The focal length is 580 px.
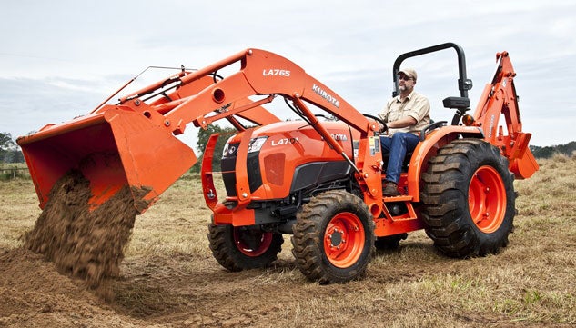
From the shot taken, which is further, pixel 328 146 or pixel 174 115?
pixel 328 146

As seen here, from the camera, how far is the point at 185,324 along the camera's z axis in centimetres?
430

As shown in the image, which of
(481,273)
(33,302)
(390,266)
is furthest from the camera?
(390,266)

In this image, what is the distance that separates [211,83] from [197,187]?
16.3 m

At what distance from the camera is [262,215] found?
582 cm

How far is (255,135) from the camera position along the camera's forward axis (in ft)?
19.4

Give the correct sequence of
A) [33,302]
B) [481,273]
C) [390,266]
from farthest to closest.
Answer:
[390,266], [481,273], [33,302]

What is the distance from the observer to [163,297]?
5266 millimetres

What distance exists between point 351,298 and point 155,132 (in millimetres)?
2064

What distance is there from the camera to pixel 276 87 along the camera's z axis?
5.46m

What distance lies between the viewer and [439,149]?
6859mm

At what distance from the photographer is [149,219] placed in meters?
12.8

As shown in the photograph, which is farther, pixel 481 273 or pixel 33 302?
pixel 481 273

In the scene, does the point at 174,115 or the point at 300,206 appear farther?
the point at 300,206

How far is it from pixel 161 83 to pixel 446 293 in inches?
130

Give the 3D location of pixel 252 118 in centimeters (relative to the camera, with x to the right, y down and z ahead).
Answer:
(-40, -52, 659)

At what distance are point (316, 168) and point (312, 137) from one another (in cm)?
34

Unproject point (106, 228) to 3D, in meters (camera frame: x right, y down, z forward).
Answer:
(-1.42, 0.51, 4.55)

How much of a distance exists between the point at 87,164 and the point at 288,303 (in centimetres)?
233

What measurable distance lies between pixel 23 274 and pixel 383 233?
3.54 meters

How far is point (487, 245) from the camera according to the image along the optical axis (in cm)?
662

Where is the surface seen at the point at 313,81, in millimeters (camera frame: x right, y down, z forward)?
(254, -826, 5789)

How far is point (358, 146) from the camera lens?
21.0 feet
